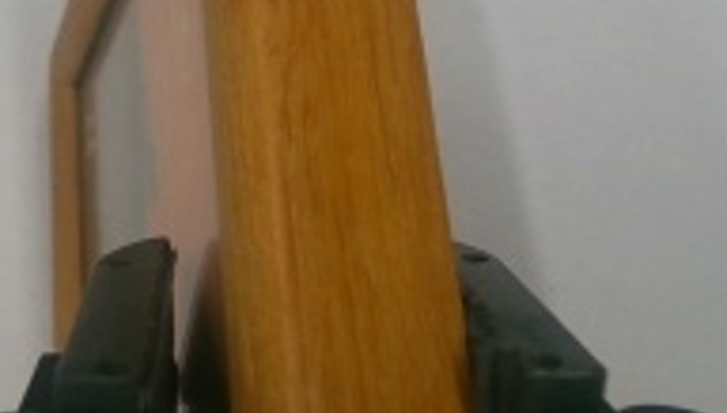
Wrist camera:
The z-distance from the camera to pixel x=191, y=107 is 9.4 centimeters.
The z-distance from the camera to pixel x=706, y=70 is 21.3 centimeters.
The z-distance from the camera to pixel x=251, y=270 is 7.3 centimeters.
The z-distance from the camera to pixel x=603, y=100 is 20.8 centimeters.
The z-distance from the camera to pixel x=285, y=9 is 8.0 centimeters.
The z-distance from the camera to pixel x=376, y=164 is 7.9 centimeters.
